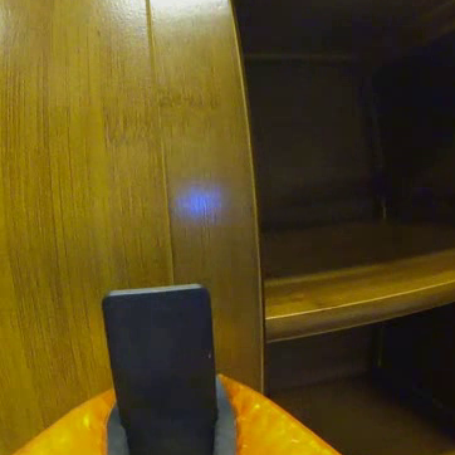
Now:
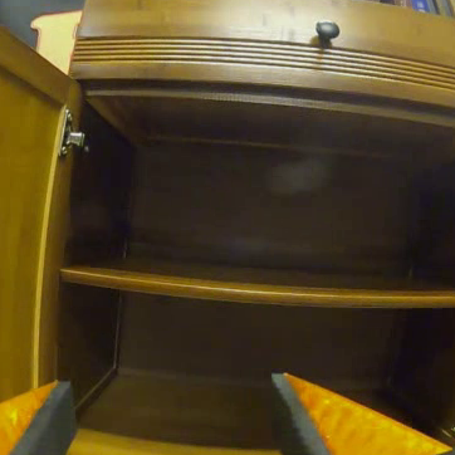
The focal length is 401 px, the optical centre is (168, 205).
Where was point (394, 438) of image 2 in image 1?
on the gripper
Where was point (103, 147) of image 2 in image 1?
out of view
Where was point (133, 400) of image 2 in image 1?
hidden
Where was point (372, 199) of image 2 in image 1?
[312, 123]
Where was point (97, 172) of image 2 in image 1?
out of view
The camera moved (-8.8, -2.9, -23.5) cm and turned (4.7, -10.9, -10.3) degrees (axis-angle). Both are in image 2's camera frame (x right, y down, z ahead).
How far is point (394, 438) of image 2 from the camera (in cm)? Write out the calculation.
Match in image 1: it moves with the camera, so can't triangulate
Estimated depth ≈ 8.6 cm
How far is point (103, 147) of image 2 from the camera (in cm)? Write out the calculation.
Match in image 1: out of view, so can't triangulate
Estimated depth ≈ 56.3 cm
